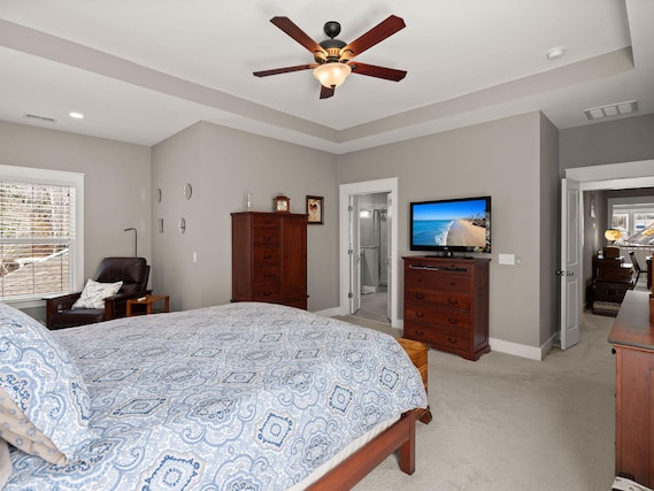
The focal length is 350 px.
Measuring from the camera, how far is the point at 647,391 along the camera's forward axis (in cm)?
163

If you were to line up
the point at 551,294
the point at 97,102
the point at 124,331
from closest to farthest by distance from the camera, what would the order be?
the point at 124,331
the point at 97,102
the point at 551,294

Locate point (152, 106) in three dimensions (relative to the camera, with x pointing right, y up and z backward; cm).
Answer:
(-181, 144, -362)

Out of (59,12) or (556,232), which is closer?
(59,12)

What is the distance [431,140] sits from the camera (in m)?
4.60

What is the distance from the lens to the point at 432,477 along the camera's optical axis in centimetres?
197

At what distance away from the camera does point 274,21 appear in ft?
6.56

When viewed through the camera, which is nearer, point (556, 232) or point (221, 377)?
point (221, 377)

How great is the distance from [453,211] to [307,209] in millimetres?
2064

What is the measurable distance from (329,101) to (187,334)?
10.0 ft

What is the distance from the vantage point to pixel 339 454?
1.52 metres

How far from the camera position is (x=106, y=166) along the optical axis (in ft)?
15.5

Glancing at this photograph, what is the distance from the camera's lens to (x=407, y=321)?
436 cm

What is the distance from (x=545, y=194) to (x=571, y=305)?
140 centimetres

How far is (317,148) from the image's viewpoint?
5401 millimetres

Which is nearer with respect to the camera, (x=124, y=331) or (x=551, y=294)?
(x=124, y=331)

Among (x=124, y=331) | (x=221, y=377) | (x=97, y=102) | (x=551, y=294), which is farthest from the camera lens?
(x=551, y=294)

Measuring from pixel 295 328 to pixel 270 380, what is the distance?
2.39 feet

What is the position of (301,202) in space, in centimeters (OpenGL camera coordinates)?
(-38, 63, -519)

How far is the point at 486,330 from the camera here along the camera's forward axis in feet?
13.5

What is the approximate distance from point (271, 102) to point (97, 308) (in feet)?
10.0

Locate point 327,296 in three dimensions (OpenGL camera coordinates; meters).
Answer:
(0.00, -0.80, -5.59)

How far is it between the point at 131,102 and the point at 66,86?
540mm
